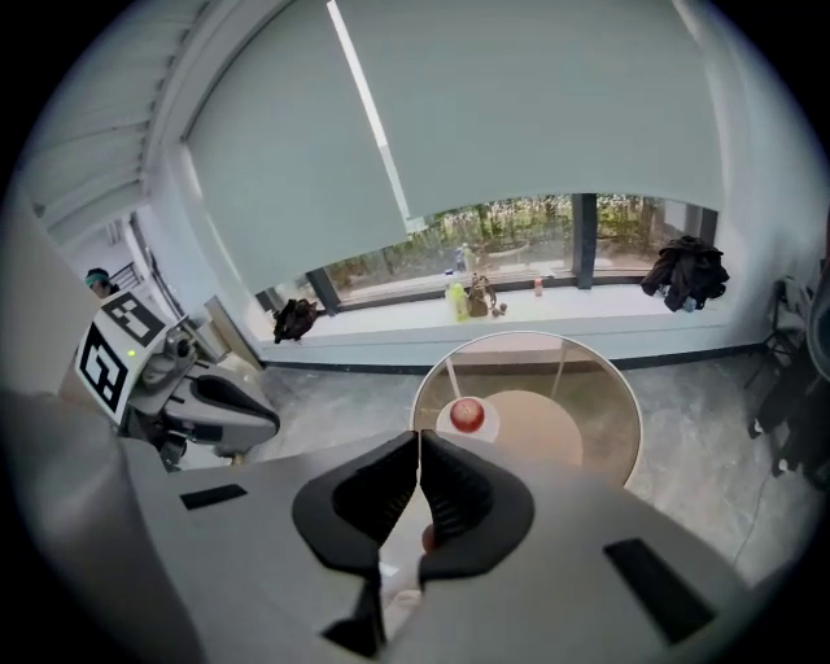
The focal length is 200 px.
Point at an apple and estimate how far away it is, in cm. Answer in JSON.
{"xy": [467, 415], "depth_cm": 41.9}
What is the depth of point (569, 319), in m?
0.762
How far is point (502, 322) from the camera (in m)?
0.884
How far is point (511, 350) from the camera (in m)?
0.682
